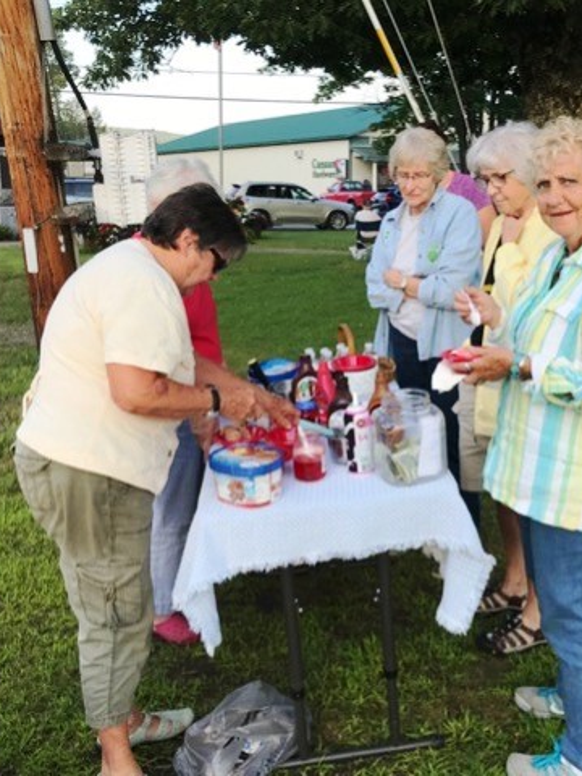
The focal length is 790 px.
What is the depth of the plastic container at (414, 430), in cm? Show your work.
Edges: (409, 389), (409, 484)
Real size ≈ 28.3 cm
Apparent size = 484 - 389 = 95 px
Distance from the camera = focal length · real size / apparent size = 790 · 28.3 / 95 = 235.3 cm
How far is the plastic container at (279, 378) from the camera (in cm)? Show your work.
Edges: (285, 358), (285, 398)
Real size ≈ 14.8 cm
Apparent size = 398 - 358 = 40 px
Distance from the camera = focal length · real size / apparent size = 790 · 14.8 / 40 = 292.3 cm
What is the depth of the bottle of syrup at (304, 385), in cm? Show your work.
Edges: (306, 349), (310, 420)
Real size ≈ 25.8 cm
Apparent size = √((310 - 306)² + (420 - 349)²) = 71 px
Distance from the camera = focal length · real size / apparent size = 790 · 25.8 / 71 = 287.1 cm
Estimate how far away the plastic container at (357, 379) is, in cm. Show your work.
Edges: (360, 353), (360, 405)
Real size ≈ 16.9 cm
Apparent size = 405 - 353 = 52 px
Distance from the camera = focal length · real size / apparent size = 790 · 16.9 / 52 = 256.7 cm
